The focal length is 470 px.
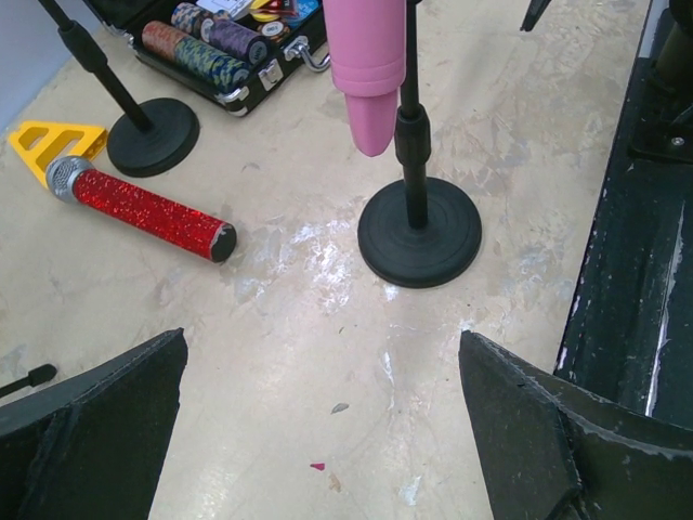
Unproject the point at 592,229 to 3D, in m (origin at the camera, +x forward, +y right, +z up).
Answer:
(0.397, 0.211, 0.026)

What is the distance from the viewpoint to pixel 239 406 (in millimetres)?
379

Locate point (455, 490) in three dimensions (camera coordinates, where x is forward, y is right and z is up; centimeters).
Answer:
(32.4, 7.6, -16.2)

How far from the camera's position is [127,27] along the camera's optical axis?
0.588 m

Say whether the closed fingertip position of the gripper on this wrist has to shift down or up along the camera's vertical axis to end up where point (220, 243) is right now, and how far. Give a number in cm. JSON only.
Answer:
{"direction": "up", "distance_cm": 4.1}

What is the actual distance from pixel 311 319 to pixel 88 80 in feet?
1.583

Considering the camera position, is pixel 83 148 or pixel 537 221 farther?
pixel 83 148

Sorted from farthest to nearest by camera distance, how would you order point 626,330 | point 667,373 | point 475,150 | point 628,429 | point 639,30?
point 639,30 → point 475,150 → point 626,330 → point 667,373 → point 628,429

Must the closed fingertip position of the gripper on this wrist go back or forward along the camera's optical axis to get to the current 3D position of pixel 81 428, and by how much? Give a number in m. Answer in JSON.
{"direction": "back", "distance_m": 0.061}

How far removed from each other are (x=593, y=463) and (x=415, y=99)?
0.827 ft

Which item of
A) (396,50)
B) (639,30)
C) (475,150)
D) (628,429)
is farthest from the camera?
(639,30)

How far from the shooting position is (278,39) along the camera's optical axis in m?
0.567

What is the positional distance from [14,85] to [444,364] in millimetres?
670

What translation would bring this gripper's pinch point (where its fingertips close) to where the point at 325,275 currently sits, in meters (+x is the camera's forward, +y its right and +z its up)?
(0.274, -0.011, 0.011)

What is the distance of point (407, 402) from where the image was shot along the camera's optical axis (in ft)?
1.172

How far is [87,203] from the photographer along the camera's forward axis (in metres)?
0.476

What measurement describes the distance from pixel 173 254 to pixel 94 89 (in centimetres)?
30.9

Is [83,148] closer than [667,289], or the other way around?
[667,289]

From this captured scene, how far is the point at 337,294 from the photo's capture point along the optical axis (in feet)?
1.348

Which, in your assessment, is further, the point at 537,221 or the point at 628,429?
the point at 537,221

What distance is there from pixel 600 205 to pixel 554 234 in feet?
0.162

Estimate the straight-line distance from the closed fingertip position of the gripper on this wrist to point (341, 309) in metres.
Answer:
0.256

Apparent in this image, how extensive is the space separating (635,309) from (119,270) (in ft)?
1.524

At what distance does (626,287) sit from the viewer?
36.4 centimetres

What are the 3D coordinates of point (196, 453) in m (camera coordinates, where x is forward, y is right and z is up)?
(0.367, -0.119, -0.154)

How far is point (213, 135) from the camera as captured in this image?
0.531m

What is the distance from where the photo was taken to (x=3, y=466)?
0.068 m
